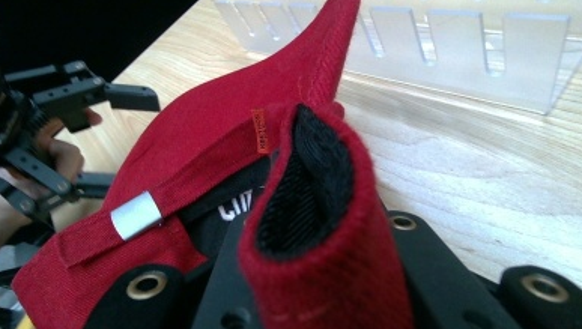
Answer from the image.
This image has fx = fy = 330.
I'm trying to figure out if the surface at (x=390, y=319) or the surface at (x=200, y=6) is closer to the camera. Which?
The surface at (x=390, y=319)
how far is the surface at (x=566, y=316) from the surface at (x=200, y=6) in real life
Write numbers in words.
Fifty-seven centimetres
How far away does the surface at (x=468, y=131) sit from the point where this was shot? Write numbers in words.
Twenty-one centimetres
Of the surface at (x=445, y=92) and the surface at (x=115, y=36), which lies nearer to the camera?
The surface at (x=445, y=92)
Range to the surface at (x=566, y=316)? Write numbers in words.
Six centimetres
Where along the depth axis is the surface at (x=154, y=18), counting from the camera? Write numbers in words.
Eighty-two centimetres
